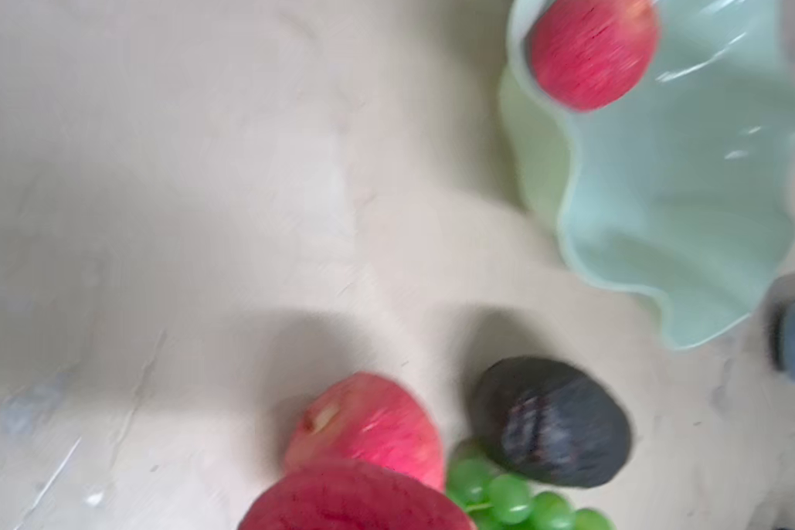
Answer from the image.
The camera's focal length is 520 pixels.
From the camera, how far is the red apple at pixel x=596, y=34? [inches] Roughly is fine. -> 9 in, roughly.
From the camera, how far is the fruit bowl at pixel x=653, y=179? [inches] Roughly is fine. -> 13 in, roughly.
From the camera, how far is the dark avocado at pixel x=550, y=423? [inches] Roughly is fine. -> 8 in, roughly.
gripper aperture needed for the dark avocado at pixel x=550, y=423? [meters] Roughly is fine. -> Something like 0.05 m.
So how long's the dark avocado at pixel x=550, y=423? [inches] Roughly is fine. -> close to 3 in
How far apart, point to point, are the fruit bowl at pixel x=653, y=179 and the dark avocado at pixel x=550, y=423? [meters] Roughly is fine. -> They're about 0.19 m apart.
